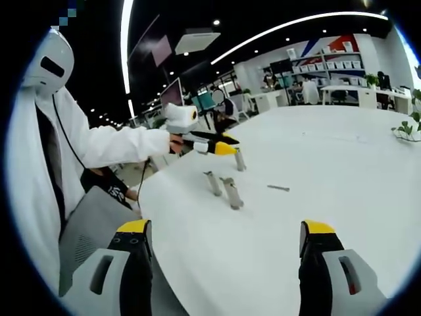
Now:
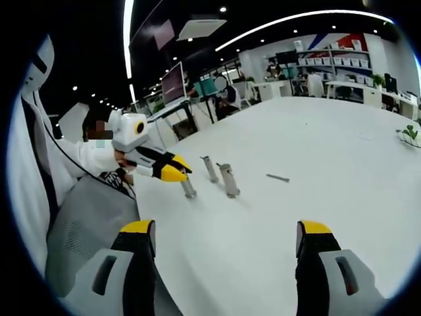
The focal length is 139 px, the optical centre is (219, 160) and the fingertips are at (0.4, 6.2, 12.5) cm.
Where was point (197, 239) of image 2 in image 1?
[203, 248]
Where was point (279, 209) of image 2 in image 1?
[281, 216]
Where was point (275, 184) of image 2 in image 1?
[276, 194]
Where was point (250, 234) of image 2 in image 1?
[255, 241]
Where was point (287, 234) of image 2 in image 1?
[290, 240]
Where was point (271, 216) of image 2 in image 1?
[273, 224]
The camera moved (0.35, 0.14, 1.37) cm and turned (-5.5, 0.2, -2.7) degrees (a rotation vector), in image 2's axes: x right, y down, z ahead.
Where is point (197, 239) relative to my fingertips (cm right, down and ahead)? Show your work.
In image 1: (203, 248)
Lens distortion: too large to triangulate
Depth by eye ≈ 19.7 cm
Right of the camera ≈ -3.6 cm
Down from the camera ≈ 12.7 cm
Offset = (right, down, depth) - fingertips = (-3.6, 12.7, 19.7) - (0.4, 6.2, 12.5) = (-4.0, 6.5, 7.2) cm
Is that point where the fingertips would close? no
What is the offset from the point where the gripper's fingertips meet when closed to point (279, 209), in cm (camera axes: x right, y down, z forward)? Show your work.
In image 1: (281, 216)
Lens distortion: too large to triangulate
Depth by eye ≈ 20.2 cm
Right of the camera ≈ 9.6 cm
Down from the camera ≈ 7.9 cm
Offset = (right, down, depth) - fingertips = (9.6, 7.9, 20.2) - (0.4, 6.2, 12.5) = (9.2, 1.7, 7.7) cm
Is that point where the fingertips would close? no
